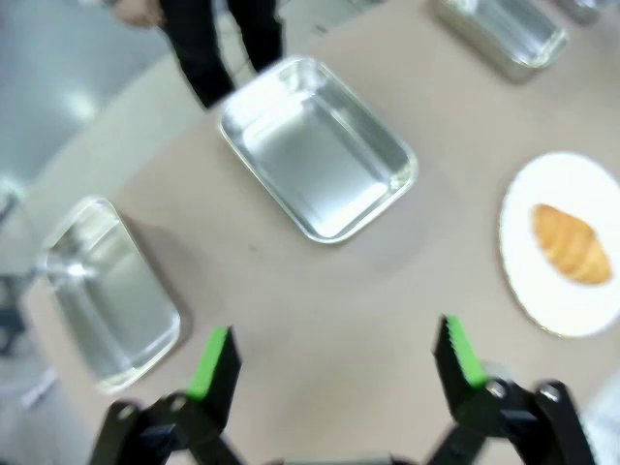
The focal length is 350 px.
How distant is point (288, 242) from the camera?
0.366 metres

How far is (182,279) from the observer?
0.365 m

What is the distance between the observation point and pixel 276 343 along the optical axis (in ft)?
1.143

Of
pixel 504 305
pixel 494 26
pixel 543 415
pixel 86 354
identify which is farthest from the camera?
pixel 494 26

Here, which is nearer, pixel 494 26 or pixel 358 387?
pixel 358 387

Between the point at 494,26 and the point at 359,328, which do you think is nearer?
the point at 359,328

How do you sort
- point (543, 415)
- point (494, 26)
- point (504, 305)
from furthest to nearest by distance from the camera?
1. point (494, 26)
2. point (504, 305)
3. point (543, 415)

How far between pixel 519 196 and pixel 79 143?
1.814m

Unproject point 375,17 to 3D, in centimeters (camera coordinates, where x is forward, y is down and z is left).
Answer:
(41.3, -30.3, -9.0)

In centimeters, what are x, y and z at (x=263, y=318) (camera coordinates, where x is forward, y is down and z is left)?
(35.3, 8.3, 4.7)

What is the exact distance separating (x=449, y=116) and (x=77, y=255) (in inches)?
18.94

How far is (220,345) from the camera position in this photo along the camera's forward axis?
125mm

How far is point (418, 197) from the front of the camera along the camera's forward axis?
36.7cm

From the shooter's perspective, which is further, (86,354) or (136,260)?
(136,260)

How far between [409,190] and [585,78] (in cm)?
37.5

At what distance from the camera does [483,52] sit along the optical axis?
14.96 inches

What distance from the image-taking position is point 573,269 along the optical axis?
309 millimetres

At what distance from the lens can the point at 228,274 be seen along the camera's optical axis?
1.191 feet

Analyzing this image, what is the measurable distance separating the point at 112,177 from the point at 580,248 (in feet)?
5.363

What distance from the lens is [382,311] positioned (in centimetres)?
34.8

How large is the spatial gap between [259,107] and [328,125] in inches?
3.20

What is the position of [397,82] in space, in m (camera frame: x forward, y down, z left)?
(0.393, -0.190, -0.107)

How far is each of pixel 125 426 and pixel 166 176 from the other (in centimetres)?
35.2
